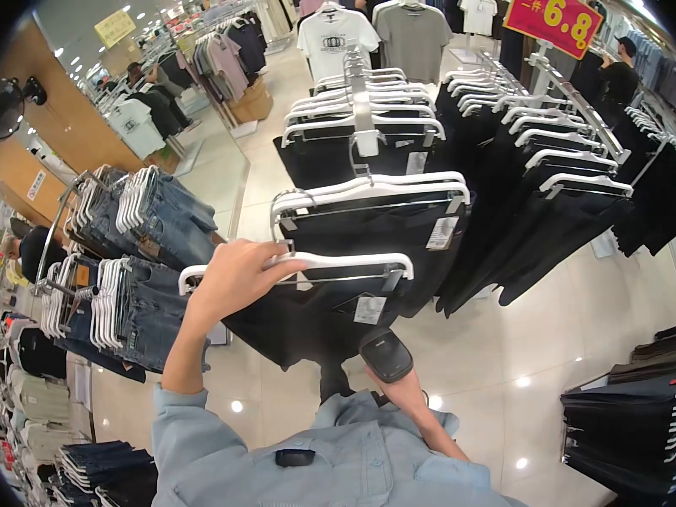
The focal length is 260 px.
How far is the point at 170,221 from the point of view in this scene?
3.489 ft

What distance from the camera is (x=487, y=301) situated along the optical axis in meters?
1.482

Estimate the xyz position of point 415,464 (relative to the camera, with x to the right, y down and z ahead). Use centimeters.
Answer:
(9.9, 27.2, 24.5)

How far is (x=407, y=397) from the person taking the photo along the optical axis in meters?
0.365

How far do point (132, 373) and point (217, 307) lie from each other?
1.096 m

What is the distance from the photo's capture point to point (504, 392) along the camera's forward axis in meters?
1.271

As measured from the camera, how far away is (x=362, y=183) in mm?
399

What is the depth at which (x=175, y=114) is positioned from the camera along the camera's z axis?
1982mm

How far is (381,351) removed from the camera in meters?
0.398

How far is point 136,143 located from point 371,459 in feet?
9.176

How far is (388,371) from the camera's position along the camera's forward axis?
1.231 ft

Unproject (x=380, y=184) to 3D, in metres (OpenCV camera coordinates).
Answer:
(0.067, -0.109, 0.399)

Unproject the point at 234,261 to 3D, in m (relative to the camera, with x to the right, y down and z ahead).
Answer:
(-0.120, 0.009, 0.288)

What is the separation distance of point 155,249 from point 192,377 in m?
1.076

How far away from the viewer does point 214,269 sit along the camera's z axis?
0.289m

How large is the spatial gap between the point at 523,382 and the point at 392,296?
1.550m
